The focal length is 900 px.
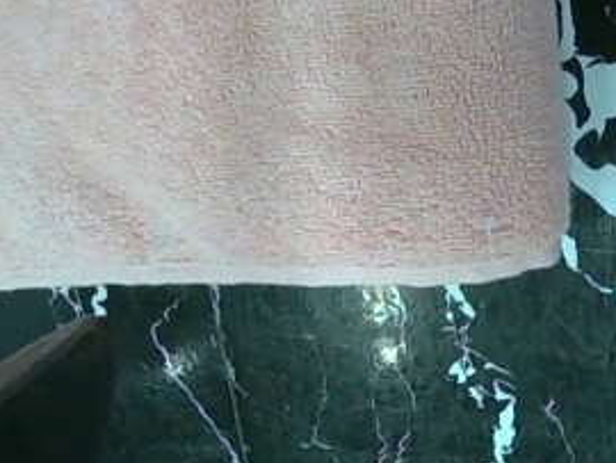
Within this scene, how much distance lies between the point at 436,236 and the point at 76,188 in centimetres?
10.3

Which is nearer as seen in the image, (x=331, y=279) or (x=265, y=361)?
(x=331, y=279)

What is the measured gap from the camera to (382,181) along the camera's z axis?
21.1 centimetres

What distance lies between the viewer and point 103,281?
0.260m

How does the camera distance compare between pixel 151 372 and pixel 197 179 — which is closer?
pixel 197 179

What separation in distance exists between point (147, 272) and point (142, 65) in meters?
0.058

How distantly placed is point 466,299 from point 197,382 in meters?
0.097

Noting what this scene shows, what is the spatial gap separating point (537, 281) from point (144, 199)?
0.354 ft

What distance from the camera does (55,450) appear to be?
0.412 feet

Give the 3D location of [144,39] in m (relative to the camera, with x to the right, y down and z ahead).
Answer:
(-0.040, -0.048, 0.225)

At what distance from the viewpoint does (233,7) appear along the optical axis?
0.213 m

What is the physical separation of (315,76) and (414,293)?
0.075 m

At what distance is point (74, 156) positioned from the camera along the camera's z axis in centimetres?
24.7

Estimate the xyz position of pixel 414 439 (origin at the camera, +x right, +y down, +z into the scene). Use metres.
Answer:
(0.033, 0.063, 0.272)

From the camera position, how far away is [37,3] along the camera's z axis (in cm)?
23.4

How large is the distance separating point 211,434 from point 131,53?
0.439 feet

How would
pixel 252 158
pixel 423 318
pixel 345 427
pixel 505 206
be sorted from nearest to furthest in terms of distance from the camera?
pixel 505 206 → pixel 252 158 → pixel 423 318 → pixel 345 427

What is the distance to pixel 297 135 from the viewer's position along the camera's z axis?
0.217 m

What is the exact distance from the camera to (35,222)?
26.1 cm

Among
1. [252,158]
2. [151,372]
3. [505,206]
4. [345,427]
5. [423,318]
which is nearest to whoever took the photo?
[505,206]

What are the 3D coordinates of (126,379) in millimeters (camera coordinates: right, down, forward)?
(-60, 50, 305)

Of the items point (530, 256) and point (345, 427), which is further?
point (345, 427)

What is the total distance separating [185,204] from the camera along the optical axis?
23.9 centimetres
